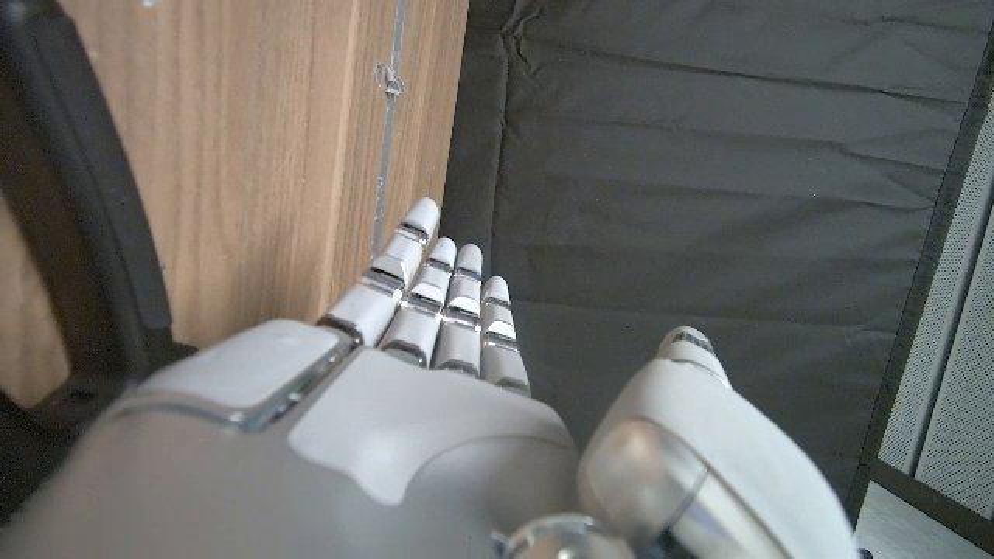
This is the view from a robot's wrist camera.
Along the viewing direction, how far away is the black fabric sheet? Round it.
58 cm
